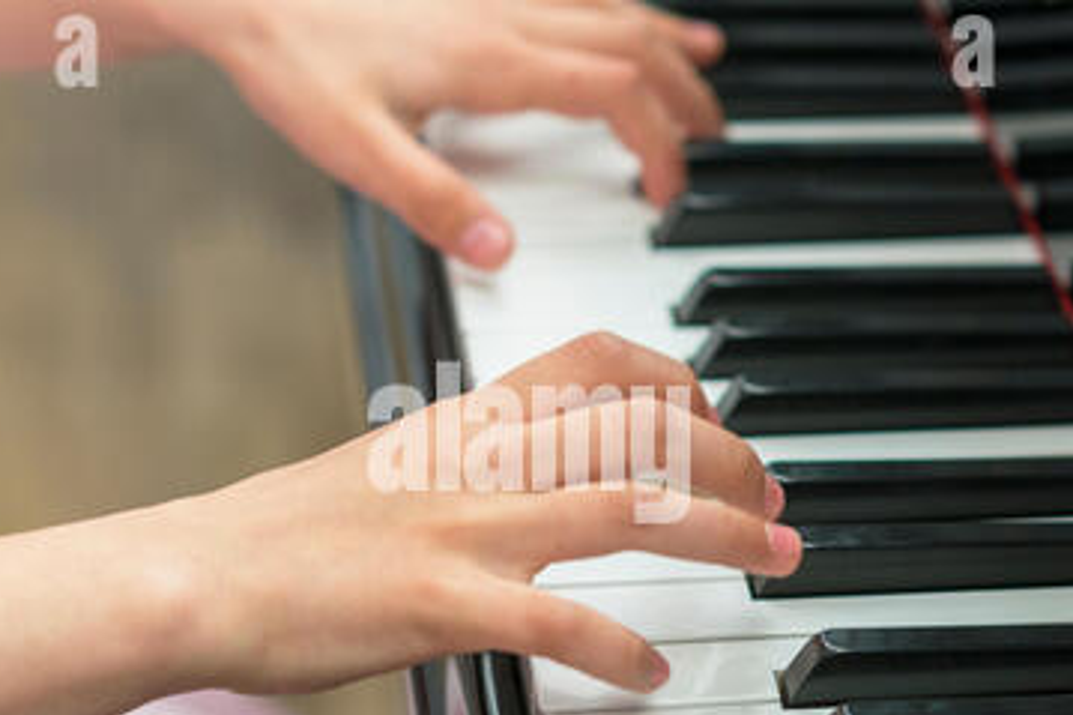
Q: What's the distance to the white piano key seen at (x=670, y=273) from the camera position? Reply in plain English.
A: Estimated at 0.665 m.
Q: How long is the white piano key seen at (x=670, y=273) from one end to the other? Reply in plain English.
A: Around 0.144 m, longest side.
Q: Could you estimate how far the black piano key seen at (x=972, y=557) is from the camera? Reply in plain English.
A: Depth: 0.570 m.
